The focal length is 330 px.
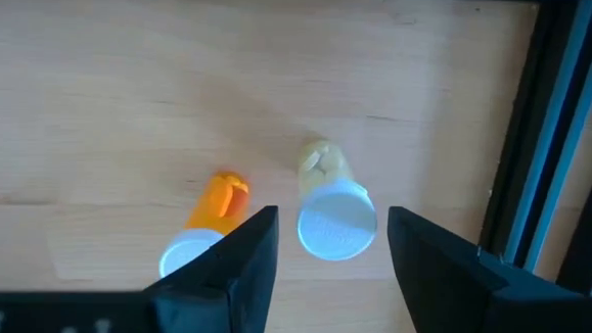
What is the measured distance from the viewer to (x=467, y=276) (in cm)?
6.3

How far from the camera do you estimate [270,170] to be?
0.165m

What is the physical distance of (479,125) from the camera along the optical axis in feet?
0.516

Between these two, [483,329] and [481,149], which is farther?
[481,149]

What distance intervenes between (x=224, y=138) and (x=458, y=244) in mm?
114

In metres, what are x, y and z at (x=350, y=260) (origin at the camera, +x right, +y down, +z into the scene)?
(0.031, 0.053, 0.187)

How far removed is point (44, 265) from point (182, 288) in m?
0.177

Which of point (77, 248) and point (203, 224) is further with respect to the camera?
point (77, 248)

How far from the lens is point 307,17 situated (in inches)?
5.49

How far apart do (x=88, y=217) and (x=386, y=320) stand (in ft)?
0.592

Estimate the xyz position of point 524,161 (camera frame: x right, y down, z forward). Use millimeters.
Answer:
(105, -2, 149)

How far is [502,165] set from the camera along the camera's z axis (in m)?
0.162

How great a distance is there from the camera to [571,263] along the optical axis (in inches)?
7.25

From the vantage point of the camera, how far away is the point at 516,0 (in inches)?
5.35

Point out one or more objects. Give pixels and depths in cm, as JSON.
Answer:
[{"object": "cream bottle", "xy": [333, 209], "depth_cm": 10.0}]

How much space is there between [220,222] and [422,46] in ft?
0.377

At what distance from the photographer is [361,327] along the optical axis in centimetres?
20.4

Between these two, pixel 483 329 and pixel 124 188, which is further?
pixel 124 188
